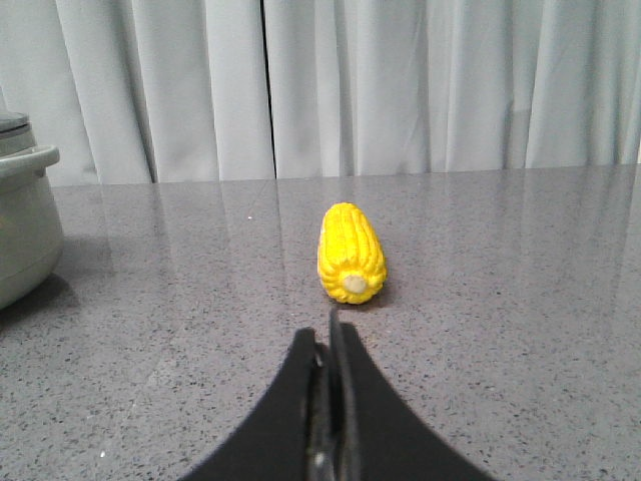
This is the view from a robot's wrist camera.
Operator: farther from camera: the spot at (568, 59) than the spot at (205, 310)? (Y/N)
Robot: Y.
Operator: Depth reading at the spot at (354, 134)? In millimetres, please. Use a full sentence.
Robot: The distance between the lens and the spot at (354, 134) is 767 millimeters.
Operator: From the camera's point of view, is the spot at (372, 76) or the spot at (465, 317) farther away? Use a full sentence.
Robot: Comparing how far the spot at (465, 317) and the spot at (372, 76) are from the camera, the farther is the spot at (372, 76).
